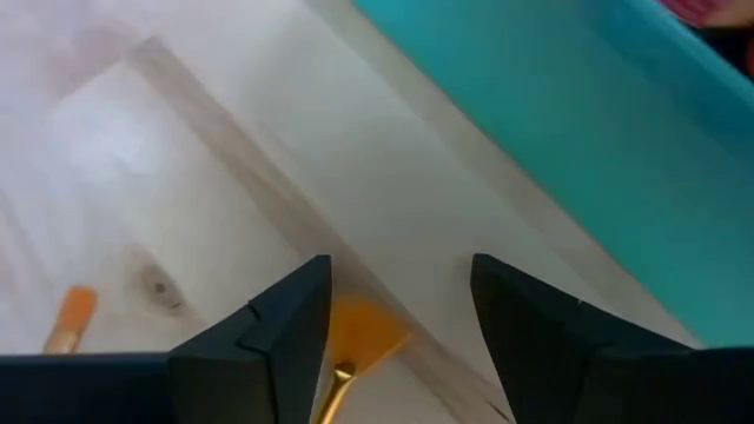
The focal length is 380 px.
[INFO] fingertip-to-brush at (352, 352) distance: 0.028 m.
